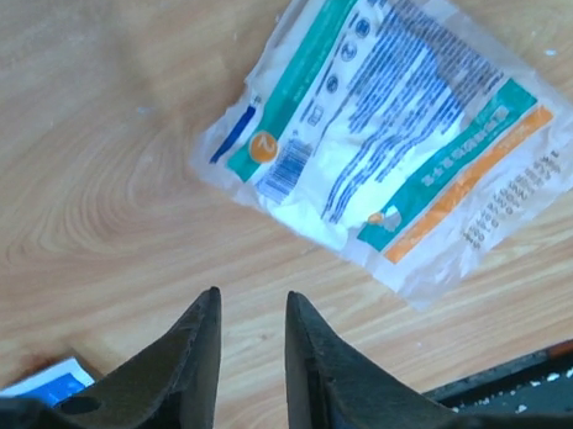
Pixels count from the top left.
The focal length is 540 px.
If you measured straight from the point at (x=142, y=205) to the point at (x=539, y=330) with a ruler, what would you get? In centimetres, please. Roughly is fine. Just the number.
21
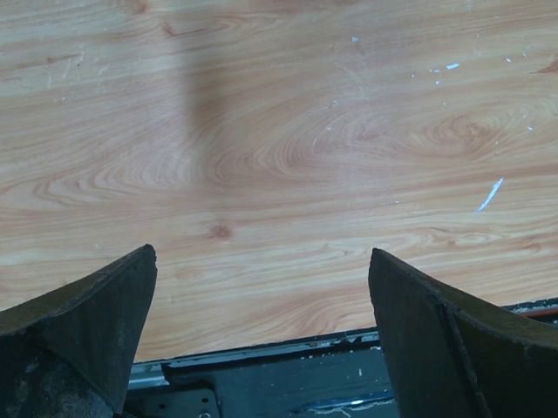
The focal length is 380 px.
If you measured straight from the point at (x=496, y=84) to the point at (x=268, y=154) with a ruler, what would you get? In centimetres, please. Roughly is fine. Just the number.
16
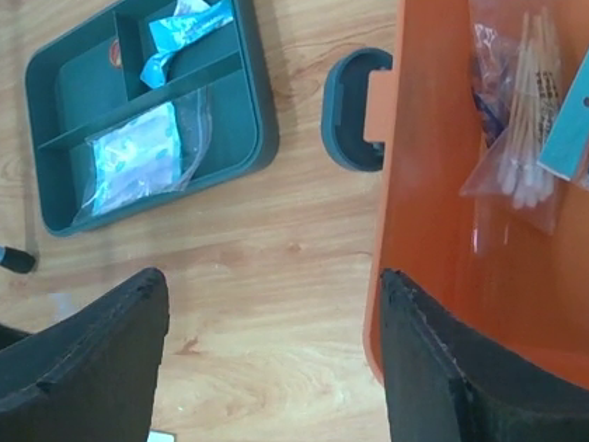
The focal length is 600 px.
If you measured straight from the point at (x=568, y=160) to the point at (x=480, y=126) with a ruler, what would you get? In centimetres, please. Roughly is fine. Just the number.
5
